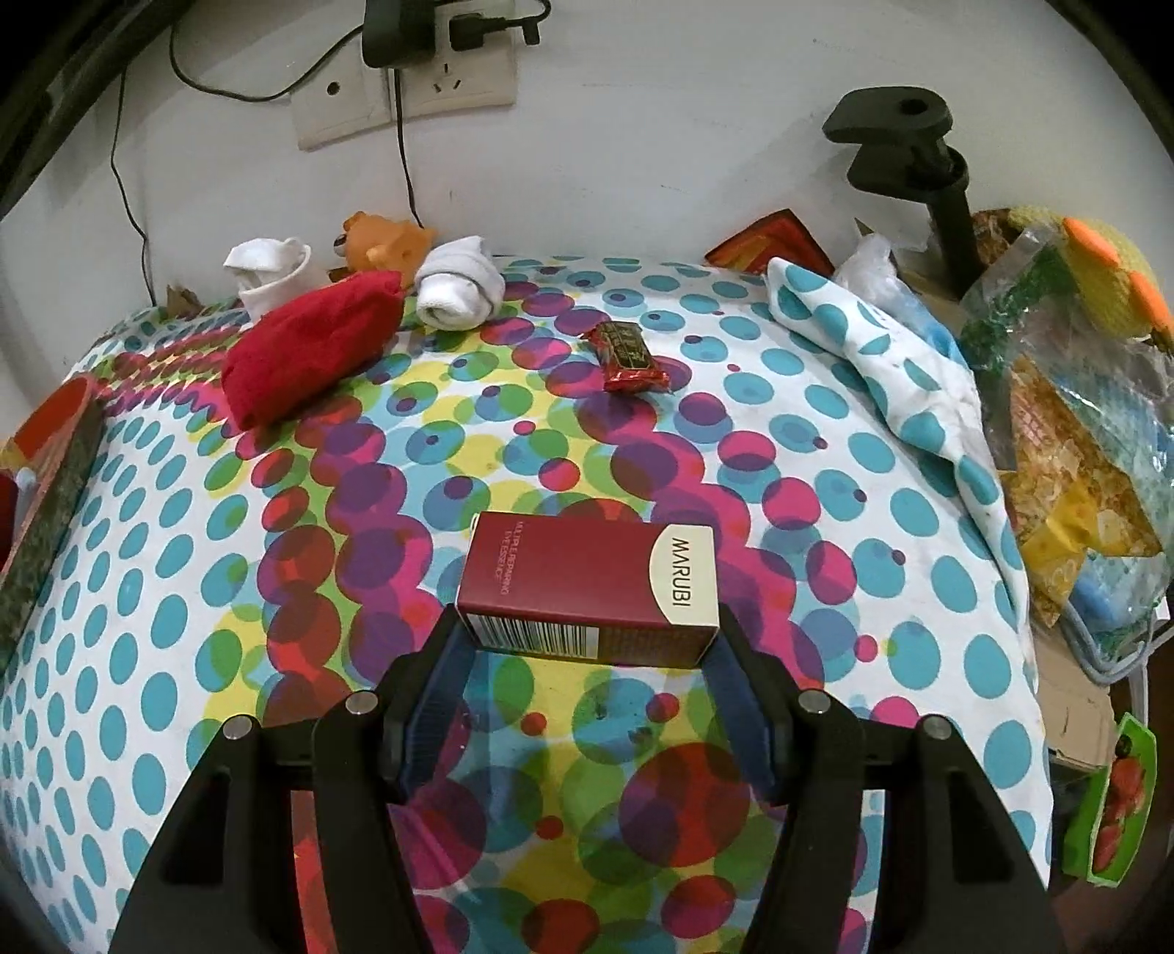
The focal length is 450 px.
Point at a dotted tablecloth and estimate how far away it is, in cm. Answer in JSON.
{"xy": [844, 456], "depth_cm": 16.8}
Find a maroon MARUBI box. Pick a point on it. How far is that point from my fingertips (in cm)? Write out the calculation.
Where the fingertips would meet: at (590, 621), depth ≈ 12.9 cm
Maroon MARUBI box: at (591, 584), depth ≈ 10.3 cm
Forward = object depth − fingertip depth = 10.3 − 12.9 = -2.6 cm
Right of the fingertips ≈ 0.0 cm
Down from the fingertips ≈ -1.6 cm
Total distance = √(forward² + right² + down²) = √((-2.6)² + 0.0² + (-1.6)²) = 3.1 cm
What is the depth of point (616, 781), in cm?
9.7
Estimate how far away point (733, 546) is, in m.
0.142
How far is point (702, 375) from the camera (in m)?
0.199
